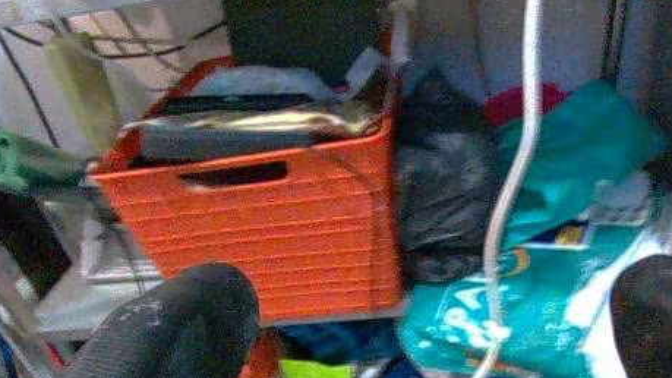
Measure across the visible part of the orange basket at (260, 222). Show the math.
Physical size ≈ 26.4 cm
Edge pixels: (133, 231), (393, 214)
Size in the image = √((393 - 133)² + (231 - 214)²) = 261 px
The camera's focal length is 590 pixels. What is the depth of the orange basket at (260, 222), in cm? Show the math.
Distance from the camera = focal length · physical size / size in the image = 590 · 26.4 / 261 = 59.7 cm
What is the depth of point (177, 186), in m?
0.553
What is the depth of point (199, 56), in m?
0.872
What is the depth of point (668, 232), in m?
0.597
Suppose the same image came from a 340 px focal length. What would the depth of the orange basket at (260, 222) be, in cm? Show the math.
Distance from the camera = focal length · physical size / size in the image = 340 · 26.4 / 261 = 34.4 cm
